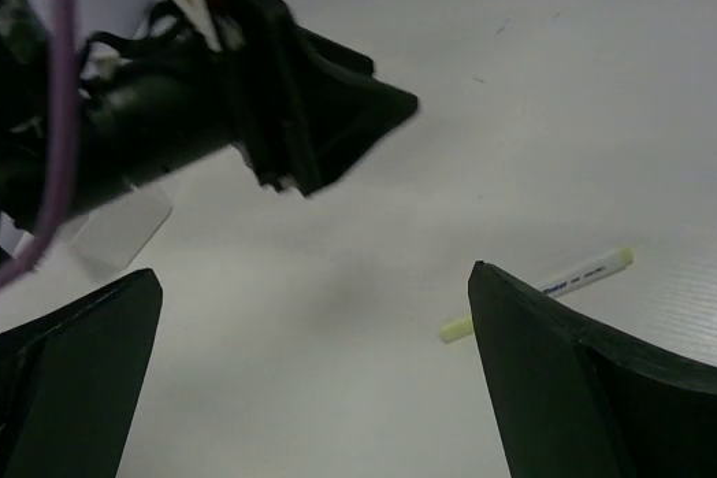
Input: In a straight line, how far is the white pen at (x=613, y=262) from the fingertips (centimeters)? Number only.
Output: 23.2
